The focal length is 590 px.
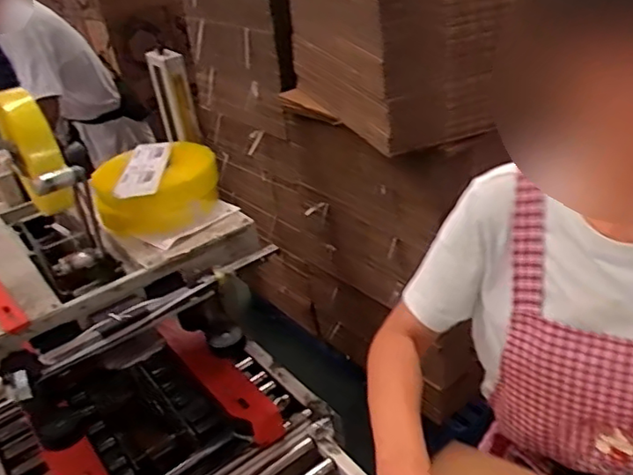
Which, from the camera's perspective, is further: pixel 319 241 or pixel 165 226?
pixel 319 241

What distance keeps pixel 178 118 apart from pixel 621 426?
133.9cm

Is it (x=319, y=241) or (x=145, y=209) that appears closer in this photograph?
(x=145, y=209)

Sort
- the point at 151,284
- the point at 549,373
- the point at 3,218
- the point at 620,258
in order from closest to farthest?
1. the point at 620,258
2. the point at 549,373
3. the point at 151,284
4. the point at 3,218

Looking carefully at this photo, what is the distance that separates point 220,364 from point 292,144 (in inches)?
28.97

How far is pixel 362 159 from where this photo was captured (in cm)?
152.1

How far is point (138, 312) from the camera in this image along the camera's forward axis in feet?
3.747

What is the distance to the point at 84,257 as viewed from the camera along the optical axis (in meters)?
1.230

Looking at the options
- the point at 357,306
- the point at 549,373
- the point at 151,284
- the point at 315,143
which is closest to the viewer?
the point at 549,373

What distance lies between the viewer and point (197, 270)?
122.3 centimetres

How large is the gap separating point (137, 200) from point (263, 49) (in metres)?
0.864

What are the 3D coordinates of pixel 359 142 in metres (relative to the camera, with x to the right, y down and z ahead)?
(0.108, -0.237, 1.483)

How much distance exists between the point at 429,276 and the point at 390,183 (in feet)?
2.648

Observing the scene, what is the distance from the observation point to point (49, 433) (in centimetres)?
101.9

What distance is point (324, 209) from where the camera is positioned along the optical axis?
6.009 ft

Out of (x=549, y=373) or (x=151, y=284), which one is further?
(x=151, y=284)

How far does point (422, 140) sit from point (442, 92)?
0.362ft

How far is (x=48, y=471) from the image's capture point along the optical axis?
53.67 inches

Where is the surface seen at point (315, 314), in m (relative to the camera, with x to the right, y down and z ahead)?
(-0.003, 0.278, 2.152)

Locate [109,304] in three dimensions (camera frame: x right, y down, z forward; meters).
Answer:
(-0.390, 0.127, 1.133)

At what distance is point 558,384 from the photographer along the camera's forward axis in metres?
0.666

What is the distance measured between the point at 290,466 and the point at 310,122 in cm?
91.5

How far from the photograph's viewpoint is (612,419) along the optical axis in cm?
64.3
